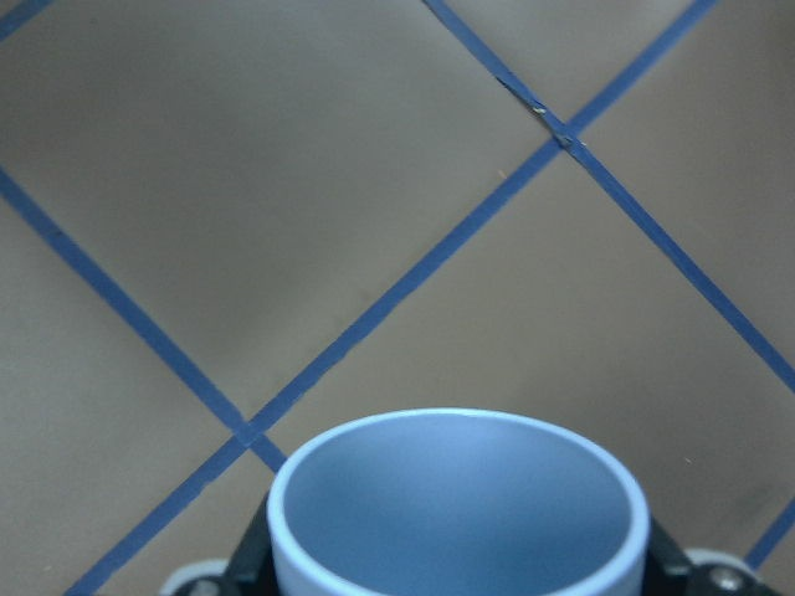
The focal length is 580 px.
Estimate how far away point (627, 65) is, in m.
0.341
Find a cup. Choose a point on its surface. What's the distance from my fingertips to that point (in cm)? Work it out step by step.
Where the fingertips would meet: at (443, 507), depth ≈ 16.0 cm
Cup: at (440, 502), depth ≈ 16.3 cm
Forward = object depth - fingertip depth = 16.3 - 16.0 = 0.3 cm
Right of the fingertips ≈ -0.1 cm
Down from the fingertips ≈ 0.0 cm
Distance = √(forward² + right² + down²) = √(0.3² + (-0.1)² + 0.0²) = 0.3 cm
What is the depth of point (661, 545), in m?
0.117
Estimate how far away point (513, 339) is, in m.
0.315
